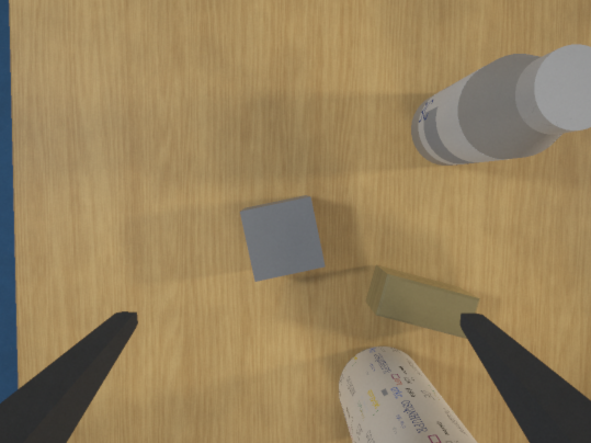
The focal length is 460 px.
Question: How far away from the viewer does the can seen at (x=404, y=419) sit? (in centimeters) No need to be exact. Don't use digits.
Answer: Twenty centimetres

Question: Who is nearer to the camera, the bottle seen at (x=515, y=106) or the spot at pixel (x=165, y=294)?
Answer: The bottle seen at (x=515, y=106)

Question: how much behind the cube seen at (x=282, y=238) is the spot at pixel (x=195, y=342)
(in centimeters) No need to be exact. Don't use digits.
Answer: Four centimetres

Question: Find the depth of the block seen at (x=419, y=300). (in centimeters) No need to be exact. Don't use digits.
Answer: Twenty-six centimetres

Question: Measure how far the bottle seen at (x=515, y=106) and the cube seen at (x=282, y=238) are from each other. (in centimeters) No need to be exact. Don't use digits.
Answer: Thirteen centimetres

